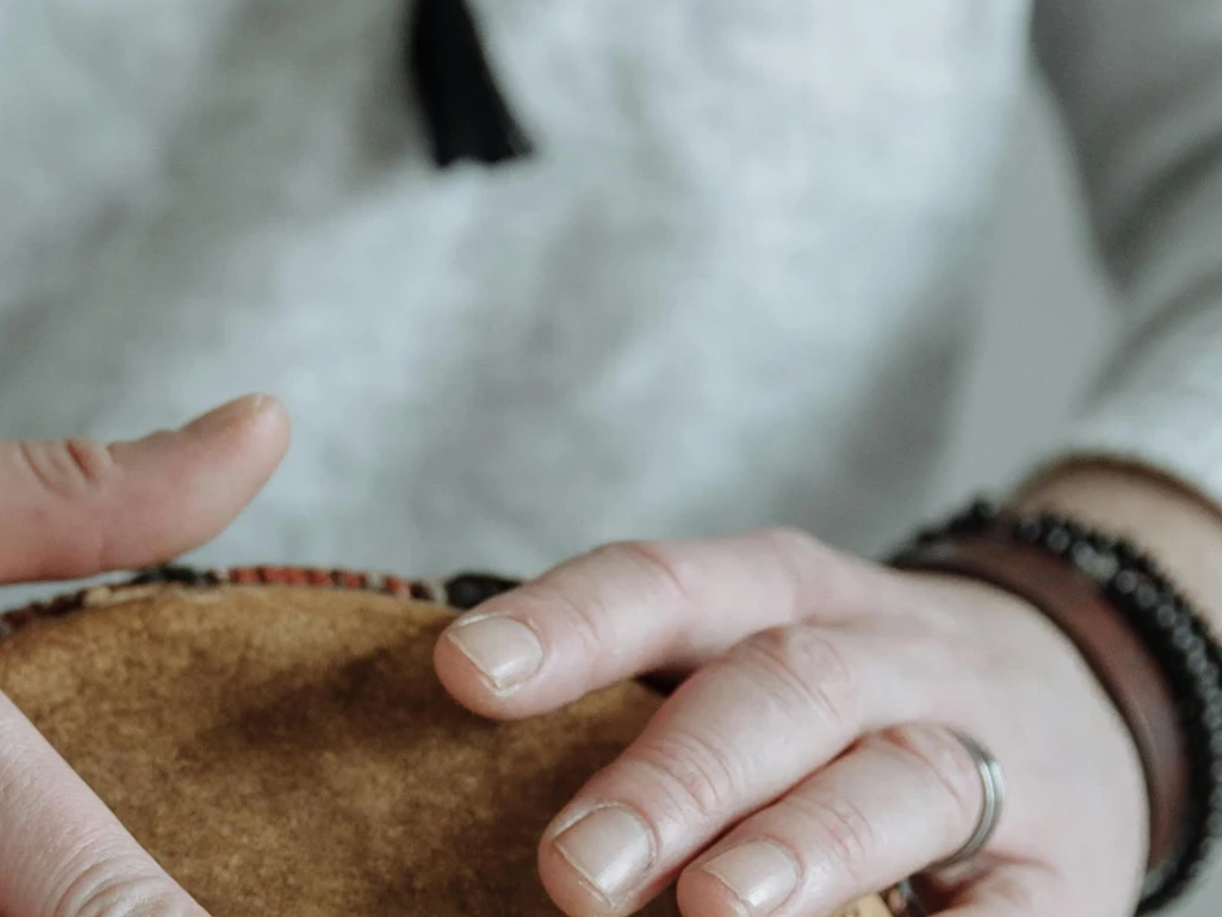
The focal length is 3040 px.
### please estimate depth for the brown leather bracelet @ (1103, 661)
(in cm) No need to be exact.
53

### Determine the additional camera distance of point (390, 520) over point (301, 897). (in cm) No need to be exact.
20

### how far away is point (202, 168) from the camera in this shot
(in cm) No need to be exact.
61

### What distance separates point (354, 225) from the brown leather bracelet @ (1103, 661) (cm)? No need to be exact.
17

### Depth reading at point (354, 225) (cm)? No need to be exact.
60

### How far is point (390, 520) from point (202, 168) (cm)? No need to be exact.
8

